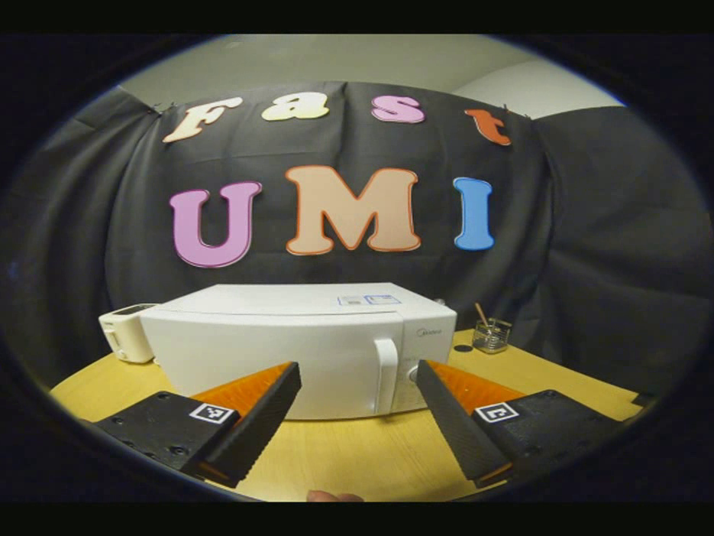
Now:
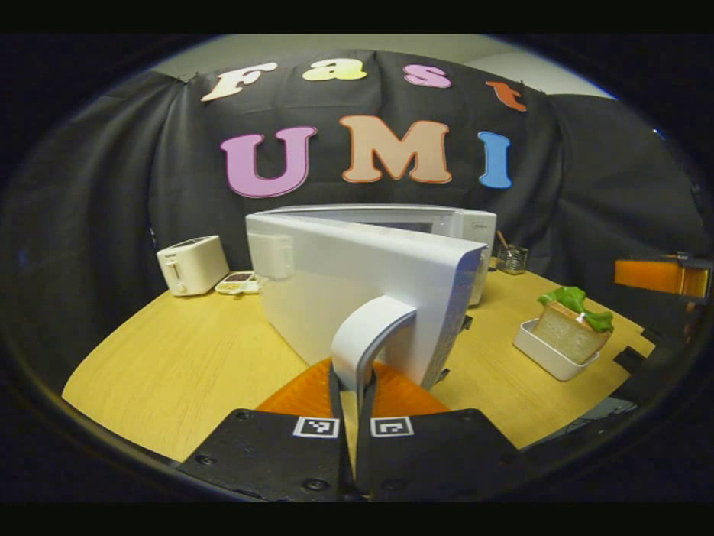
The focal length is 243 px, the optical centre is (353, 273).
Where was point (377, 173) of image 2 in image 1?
[327, 243]
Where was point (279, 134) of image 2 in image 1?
[224, 191]
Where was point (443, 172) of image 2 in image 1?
[409, 236]
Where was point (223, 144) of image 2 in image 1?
[171, 200]
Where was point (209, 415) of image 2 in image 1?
out of view
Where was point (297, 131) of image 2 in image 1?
[242, 187]
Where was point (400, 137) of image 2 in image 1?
[357, 193]
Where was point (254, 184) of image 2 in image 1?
[199, 251]
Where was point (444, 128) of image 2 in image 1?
[412, 176]
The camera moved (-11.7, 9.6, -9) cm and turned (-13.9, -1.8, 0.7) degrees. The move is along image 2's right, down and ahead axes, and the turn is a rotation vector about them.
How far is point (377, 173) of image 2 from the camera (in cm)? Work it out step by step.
Match in image 1: (327, 243)
Lens distortion: too large to triangulate
Depth by eye: about 66.6 cm
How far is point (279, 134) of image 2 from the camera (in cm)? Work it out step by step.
Match in image 1: (224, 191)
Lens distortion: too large to triangulate
Depth by eye: about 58.2 cm
